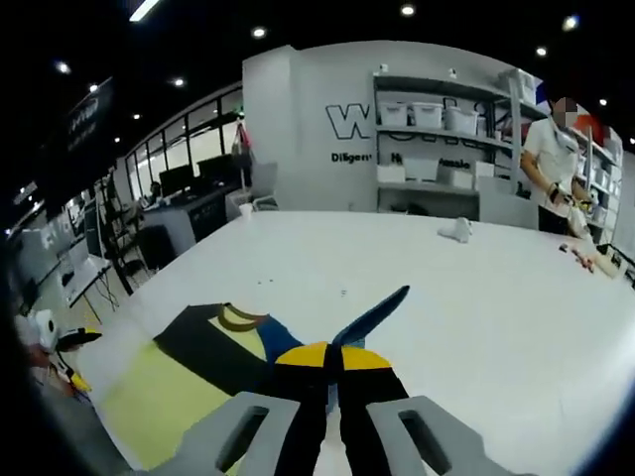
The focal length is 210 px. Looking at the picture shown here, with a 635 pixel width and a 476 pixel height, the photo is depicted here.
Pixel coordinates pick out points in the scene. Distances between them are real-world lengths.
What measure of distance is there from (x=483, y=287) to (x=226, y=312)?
65.0cm

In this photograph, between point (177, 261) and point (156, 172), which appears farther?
point (156, 172)

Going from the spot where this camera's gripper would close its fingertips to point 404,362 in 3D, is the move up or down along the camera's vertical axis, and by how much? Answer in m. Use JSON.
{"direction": "down", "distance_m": 0.142}

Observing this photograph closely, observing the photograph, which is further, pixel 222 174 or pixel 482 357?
pixel 222 174

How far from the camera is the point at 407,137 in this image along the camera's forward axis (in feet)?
6.908

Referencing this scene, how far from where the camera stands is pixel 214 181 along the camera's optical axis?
2.519 m

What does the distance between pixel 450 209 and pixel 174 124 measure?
545.1cm

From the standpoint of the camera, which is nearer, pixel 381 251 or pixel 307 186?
pixel 381 251

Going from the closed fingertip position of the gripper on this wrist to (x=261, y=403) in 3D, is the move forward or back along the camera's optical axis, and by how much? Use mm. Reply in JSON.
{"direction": "back", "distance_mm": 77}

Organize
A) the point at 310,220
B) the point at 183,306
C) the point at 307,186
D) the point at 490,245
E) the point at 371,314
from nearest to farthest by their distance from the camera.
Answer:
the point at 371,314 → the point at 183,306 → the point at 490,245 → the point at 310,220 → the point at 307,186

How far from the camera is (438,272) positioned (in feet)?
1.732

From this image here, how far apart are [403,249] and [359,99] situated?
2.242 meters

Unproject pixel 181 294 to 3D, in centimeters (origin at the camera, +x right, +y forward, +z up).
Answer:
(-44.0, 49.9, -13.6)

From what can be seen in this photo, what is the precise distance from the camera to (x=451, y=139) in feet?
6.408

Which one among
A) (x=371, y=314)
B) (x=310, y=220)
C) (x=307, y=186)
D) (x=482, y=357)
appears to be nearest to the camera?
(x=371, y=314)

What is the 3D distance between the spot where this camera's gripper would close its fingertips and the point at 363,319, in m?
0.015

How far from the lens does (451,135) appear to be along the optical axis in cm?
146.0

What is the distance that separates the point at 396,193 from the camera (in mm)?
2372

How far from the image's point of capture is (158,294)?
49.6 cm

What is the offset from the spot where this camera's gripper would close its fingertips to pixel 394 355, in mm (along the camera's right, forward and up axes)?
(103, 196, -134)

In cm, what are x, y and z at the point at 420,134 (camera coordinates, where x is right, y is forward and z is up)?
(106.4, 204.5, 133.6)

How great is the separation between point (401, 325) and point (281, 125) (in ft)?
8.249

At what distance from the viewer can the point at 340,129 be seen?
2.259 metres

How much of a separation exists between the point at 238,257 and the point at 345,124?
7.305 feet

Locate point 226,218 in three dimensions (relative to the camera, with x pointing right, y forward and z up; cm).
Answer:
(-127.1, 236.5, 36.3)

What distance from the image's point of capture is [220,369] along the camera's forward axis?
0.297 m

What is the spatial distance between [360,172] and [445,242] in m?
1.994
